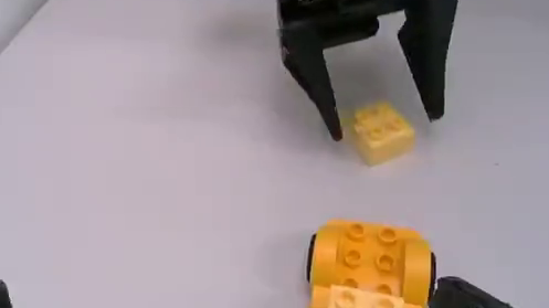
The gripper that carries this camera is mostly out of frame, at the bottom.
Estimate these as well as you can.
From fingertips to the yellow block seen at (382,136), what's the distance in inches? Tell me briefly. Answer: Something like 8.4 inches.
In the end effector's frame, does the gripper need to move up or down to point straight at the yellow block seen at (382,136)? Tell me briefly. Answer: It's down in the gripper's frame.
